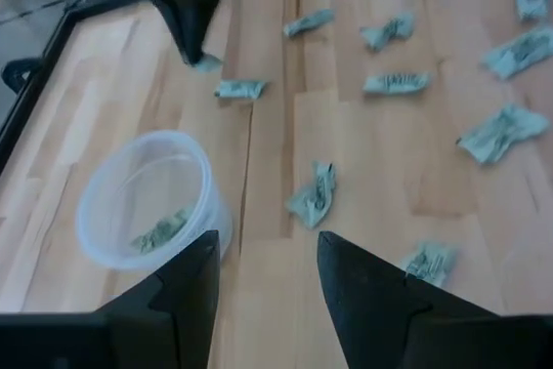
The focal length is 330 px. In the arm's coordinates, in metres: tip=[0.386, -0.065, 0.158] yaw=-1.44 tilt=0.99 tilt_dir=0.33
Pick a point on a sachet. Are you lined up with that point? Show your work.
Sachet: at (158, 231)
Going straight down, the gripper lands at: (316, 335)
Gap right in the image ≈ -0.116 m
Gap up in the image ≈ 0.082 m
Image right, in the arm's axes = (cos(yaw), sin(yaw)) = (cos(-1.44), sin(-1.44)) = (0.130, -0.991)
Image up, in the arm's axes = (-sin(yaw), cos(yaw)) = (0.991, 0.130)
Move = gap right · image right + gap up · image up = -0.116 · (0.130, -0.991) + 0.082 · (0.991, 0.130) = (0.066, 0.126) m
Target = tip + move = (0.386, -0.065) + (0.066, 0.126) = (0.452, 0.061) m
Length of the move = √(0.066² + 0.126²) = 0.142 m
Lined up (within 0.02 m)? 0.142 ≥ 0.02, so no
